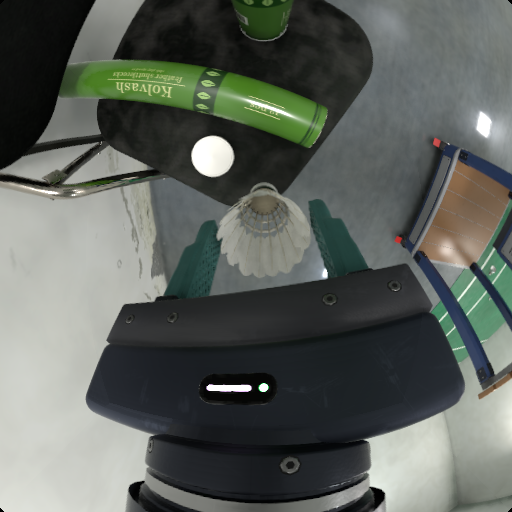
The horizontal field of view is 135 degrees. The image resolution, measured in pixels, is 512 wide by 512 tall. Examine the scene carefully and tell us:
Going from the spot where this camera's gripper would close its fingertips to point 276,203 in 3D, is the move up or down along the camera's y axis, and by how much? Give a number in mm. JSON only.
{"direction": "up", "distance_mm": 21}

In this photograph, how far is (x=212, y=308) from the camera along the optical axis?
0.219ft

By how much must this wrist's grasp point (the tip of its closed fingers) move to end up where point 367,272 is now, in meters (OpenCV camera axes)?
(0.030, 0.029, -0.089)

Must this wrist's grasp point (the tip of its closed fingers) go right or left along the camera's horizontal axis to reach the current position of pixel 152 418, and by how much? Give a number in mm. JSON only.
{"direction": "left", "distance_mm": 31}

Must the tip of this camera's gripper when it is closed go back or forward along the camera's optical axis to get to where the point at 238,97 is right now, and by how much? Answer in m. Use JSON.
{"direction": "forward", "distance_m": 0.068}

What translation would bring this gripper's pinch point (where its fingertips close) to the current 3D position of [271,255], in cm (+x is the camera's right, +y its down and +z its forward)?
(0.6, 2.4, 1.1)

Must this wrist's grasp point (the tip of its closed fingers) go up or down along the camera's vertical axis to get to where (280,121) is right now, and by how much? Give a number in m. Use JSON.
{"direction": "up", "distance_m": 0.148}

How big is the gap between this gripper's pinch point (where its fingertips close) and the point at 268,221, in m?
0.031

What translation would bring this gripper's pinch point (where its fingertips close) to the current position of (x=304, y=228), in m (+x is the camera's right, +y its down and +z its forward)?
(0.026, 0.007, -0.016)

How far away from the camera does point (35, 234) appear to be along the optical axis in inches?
11.33

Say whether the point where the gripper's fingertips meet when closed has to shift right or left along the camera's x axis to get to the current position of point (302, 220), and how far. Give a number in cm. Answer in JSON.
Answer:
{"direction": "right", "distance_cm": 2.4}

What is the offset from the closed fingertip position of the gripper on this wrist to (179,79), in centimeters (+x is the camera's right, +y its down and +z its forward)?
(-10.3, -20.3, 5.0)

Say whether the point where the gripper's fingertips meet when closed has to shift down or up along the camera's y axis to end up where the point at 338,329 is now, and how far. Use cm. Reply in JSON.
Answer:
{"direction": "down", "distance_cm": 4.3}

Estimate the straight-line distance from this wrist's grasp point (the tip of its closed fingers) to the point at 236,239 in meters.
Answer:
0.024

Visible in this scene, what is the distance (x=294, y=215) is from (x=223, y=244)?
5.3 centimetres

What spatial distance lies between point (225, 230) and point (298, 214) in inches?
1.96

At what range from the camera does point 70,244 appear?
1.352 feet

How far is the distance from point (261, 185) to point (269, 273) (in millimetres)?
77

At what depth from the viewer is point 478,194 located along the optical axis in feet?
1.885

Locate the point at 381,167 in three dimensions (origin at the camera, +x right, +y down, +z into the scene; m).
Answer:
(0.516, -0.364, 0.736)
